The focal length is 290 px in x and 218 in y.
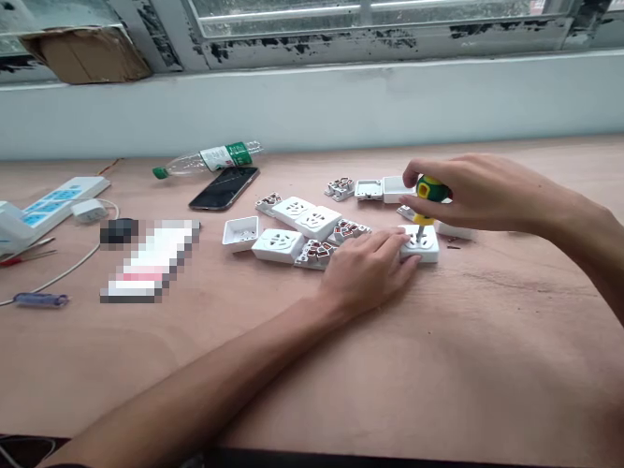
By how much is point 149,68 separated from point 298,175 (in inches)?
18.09

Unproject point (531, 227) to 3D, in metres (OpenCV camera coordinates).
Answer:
(0.155, -0.005, 0.196)

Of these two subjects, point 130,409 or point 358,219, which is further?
point 358,219

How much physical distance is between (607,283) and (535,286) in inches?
5.96

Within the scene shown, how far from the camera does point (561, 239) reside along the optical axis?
0.615 feet

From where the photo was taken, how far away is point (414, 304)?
1.106 feet

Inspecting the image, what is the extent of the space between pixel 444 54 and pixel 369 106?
0.642 feet

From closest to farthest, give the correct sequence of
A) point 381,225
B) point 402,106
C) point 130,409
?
point 130,409 → point 381,225 → point 402,106

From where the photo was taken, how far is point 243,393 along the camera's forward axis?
0.28 metres

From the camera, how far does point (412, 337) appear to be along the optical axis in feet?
1.03

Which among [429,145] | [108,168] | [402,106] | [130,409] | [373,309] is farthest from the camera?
[108,168]

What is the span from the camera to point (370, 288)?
1.040 feet

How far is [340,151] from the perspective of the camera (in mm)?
674

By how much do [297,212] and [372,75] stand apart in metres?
0.39

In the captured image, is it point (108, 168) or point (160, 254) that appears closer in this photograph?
point (160, 254)

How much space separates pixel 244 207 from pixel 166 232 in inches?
5.03

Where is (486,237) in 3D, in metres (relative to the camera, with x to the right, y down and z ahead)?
(0.238, 0.008, 0.385)

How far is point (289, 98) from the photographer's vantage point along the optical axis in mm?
580

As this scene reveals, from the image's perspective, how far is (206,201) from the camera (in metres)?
0.56

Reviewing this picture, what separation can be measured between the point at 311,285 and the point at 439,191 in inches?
8.93

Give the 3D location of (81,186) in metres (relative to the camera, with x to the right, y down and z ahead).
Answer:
(-0.464, -0.132, 0.633)

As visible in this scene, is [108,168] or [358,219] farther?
[108,168]

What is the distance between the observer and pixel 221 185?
595 mm
